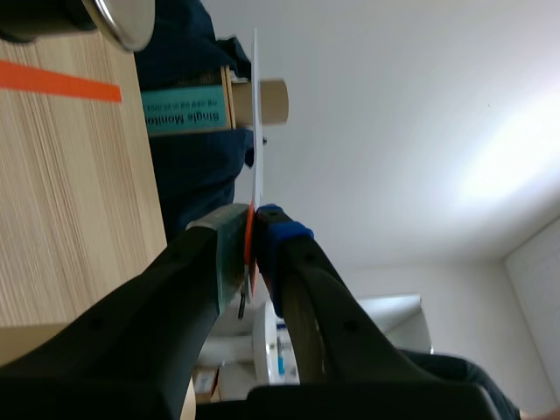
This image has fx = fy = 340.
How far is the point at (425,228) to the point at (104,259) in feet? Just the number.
6.4
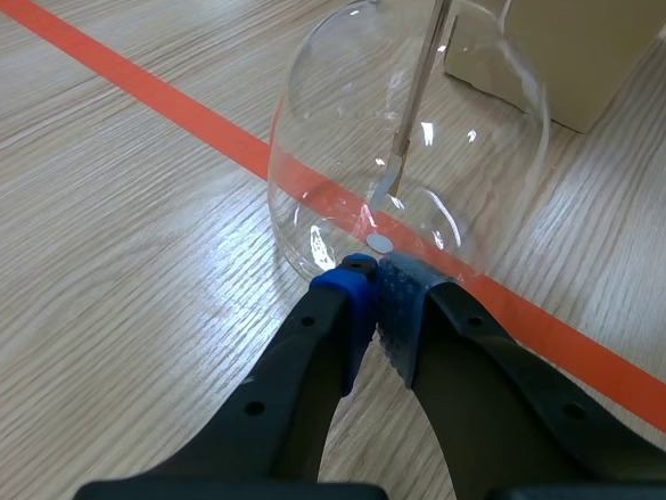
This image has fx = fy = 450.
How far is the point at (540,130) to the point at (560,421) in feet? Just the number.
0.8
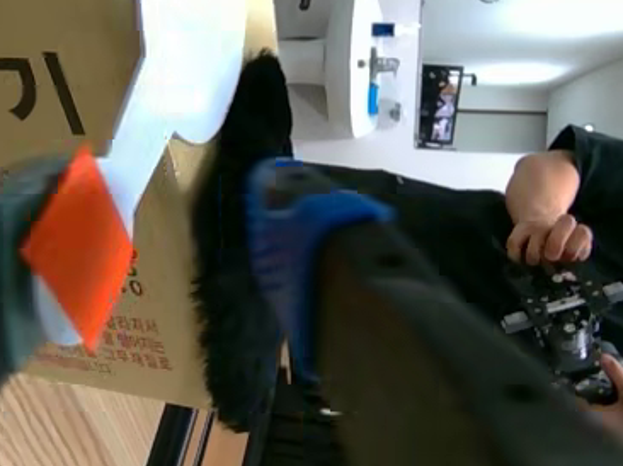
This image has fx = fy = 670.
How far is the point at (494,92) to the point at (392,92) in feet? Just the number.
1.5
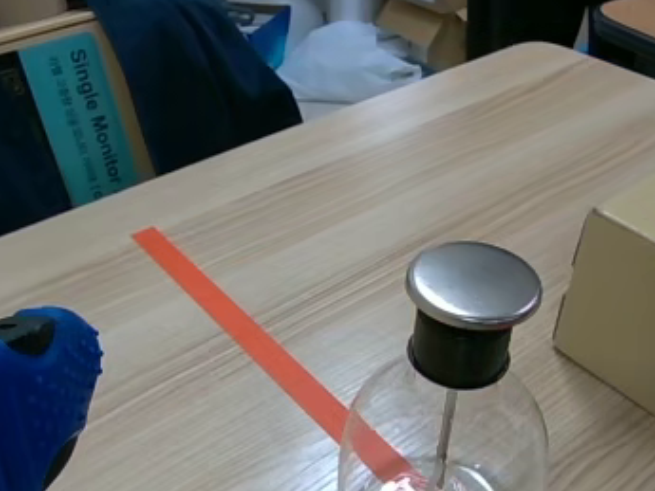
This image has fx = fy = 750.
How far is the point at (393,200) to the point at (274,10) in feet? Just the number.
6.1
